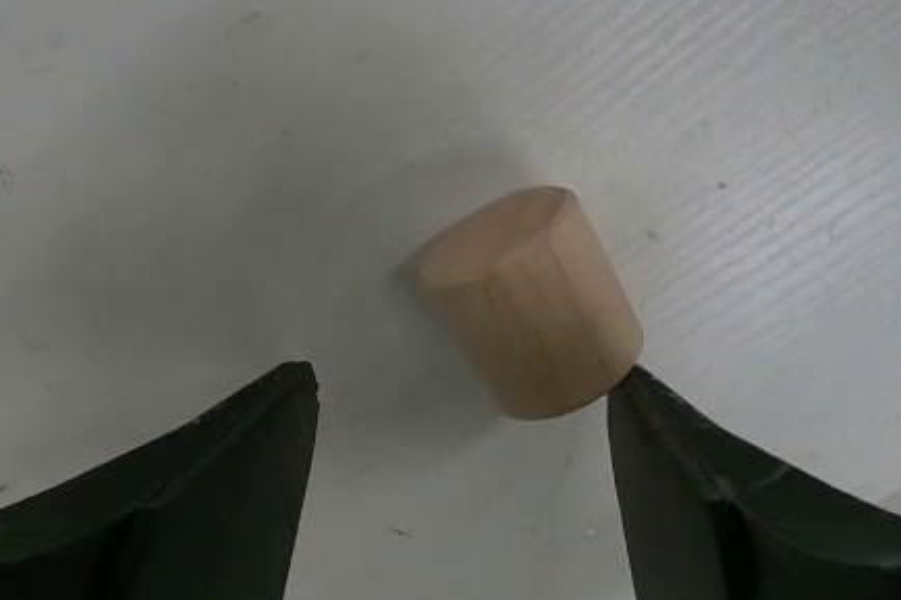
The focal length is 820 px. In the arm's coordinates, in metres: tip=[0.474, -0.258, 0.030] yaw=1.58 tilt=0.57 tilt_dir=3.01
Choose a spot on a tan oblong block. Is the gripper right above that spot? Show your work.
Tan oblong block: at (520, 279)
Going straight down, the gripper lands at: (453, 362)
Offset right in the picture ≈ 0.009 m
Offset up in the picture ≈ 0.026 m
Picture right, in the arm's axes = (cos(yaw), sin(yaw)) = (cos(1.58), sin(1.58)) = (-0.009, 1.000)
Picture up, in the arm's axes = (-sin(yaw), cos(yaw)) = (-1.000, -0.009)
Move = offset right × picture right + offset up × picture up = 0.009 × (-0.009, 1.000) + 0.026 × (-1.000, -0.009) = (-0.026, 0.009) m
Goal = tip + move = (0.474, -0.258) + (-0.026, 0.009) = (0.448, -0.249) m
Distance to move = √((-0.026)² + 0.009²) = 0.028 m
Lined up (within 0.02 m)? 0.028 ≥ 0.02, so no
